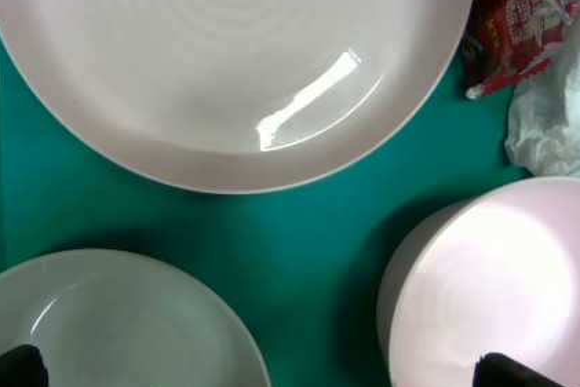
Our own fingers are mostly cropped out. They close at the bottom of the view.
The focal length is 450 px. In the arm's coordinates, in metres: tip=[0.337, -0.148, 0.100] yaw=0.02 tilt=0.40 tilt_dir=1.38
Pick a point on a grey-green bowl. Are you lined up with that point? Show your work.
Grey-green bowl: pixel (95, 364)
Where the gripper would land: (238, 275)
Gap right in the image ≈ -0.061 m
Gap up in the image ≈ -0.038 m
Image right, in the arm's axes = (cos(yaw), sin(yaw)) = (cos(0.02), sin(0.02)) = (1.000, 0.020)
Image up, in the arm's axes = (-sin(yaw), cos(yaw)) = (-0.020, 1.000)
Move = gap right × image right + gap up × image up = -0.061 × (1.000, 0.020) + (-0.038) × (-0.020, 1.000) = (-0.060, -0.039) m
Target = tip + move = (0.337, -0.148) + (-0.060, -0.039) = (0.277, -0.187) m
Distance to move = √((-0.060)² + (-0.039)²) = 0.072 m
Lined up (within 0.02 m)? 0.072 ≥ 0.02, so no
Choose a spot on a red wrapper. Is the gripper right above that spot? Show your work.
Red wrapper: pixel (515, 19)
Where the gripper would land: (238, 275)
Gap right in the image ≈ 0.097 m
Gap up in the image ≈ 0.100 m
Image right, in the arm's axes = (cos(yaw), sin(yaw)) = (cos(0.02), sin(0.02)) = (1.000, 0.020)
Image up, in the arm's axes = (-sin(yaw), cos(yaw)) = (-0.020, 1.000)
Move = gap right × image right + gap up × image up = 0.097 × (1.000, 0.020) + 0.100 × (-0.020, 1.000) = (0.095, 0.102) m
Target = tip + move = (0.337, -0.148) + (0.095, 0.102) = (0.432, -0.046) m
Distance to move = √(0.095² + 0.102²) = 0.139 m
Lined up (within 0.02 m)? 0.139 ≥ 0.02, so no
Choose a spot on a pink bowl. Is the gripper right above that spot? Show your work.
Pink bowl: pixel (529, 302)
Where the gripper would land: (238, 275)
Gap right in the image ≈ 0.136 m
Gap up in the image ≈ -0.013 m
Image right, in the arm's axes = (cos(yaw), sin(yaw)) = (cos(0.02), sin(0.02)) = (1.000, 0.020)
Image up, in the arm's axes = (-sin(yaw), cos(yaw)) = (-0.020, 1.000)
Move = gap right × image right + gap up × image up = 0.136 × (1.000, 0.020) + (-0.013) × (-0.020, 1.000) = (0.136, -0.010) m
Target = tip + move = (0.337, -0.148) + (0.136, -0.010) = (0.473, -0.158) m
Distance to move = √(0.136² + (-0.010)²) = 0.136 m
Lined up (within 0.02 m)? 0.136 ≥ 0.02, so no
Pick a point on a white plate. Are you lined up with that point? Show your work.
White plate: pixel (219, 59)
Where the gripper would land: (238, 275)
Gap right in the image ≈ -0.008 m
Gap up in the image ≈ 0.091 m
Image right, in the arm's axes = (cos(yaw), sin(yaw)) = (cos(0.02), sin(0.02)) = (1.000, 0.020)
Image up, in the arm's axes = (-sin(yaw), cos(yaw)) = (-0.020, 1.000)
Move = gap right × image right + gap up × image up = -0.008 × (1.000, 0.020) + 0.091 × (-0.020, 1.000) = (-0.010, 0.091) m
Target = tip + move = (0.337, -0.148) + (-0.010, 0.091) = (0.327, -0.057) m
Distance to move = √((-0.010)² + 0.091²) = 0.092 m
Lined up (within 0.02 m)? 0.092 ≥ 0.02, so no
